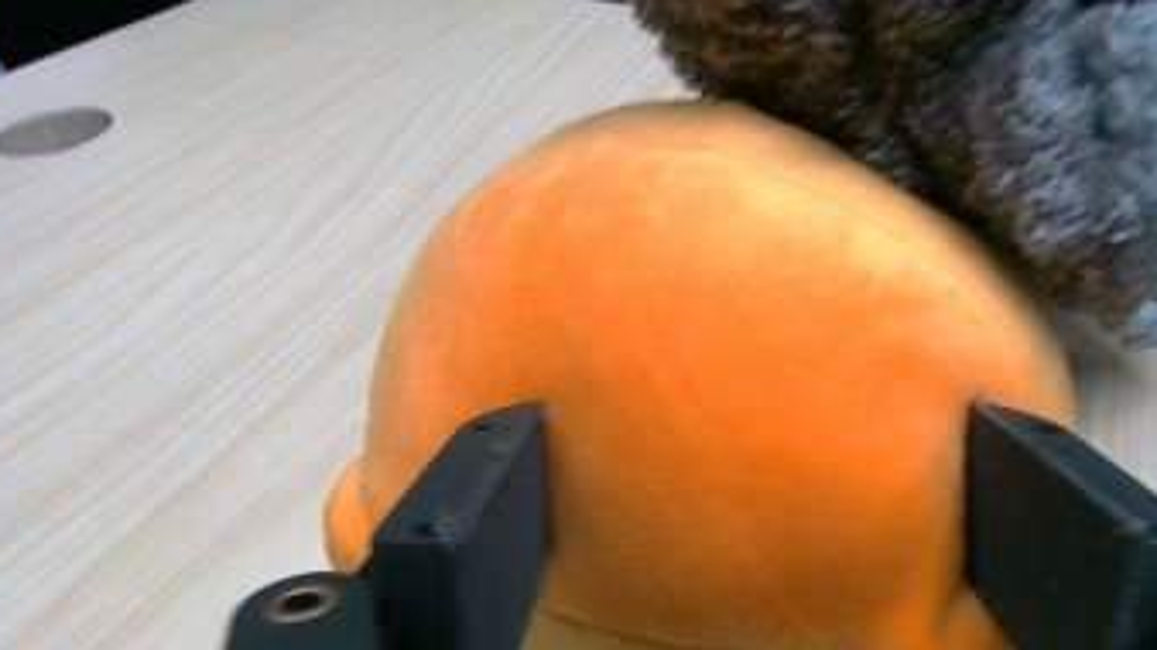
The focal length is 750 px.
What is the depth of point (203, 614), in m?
0.176
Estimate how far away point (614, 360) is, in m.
0.088
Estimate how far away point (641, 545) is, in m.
0.088
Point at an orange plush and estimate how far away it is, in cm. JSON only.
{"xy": [686, 282], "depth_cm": 8.7}
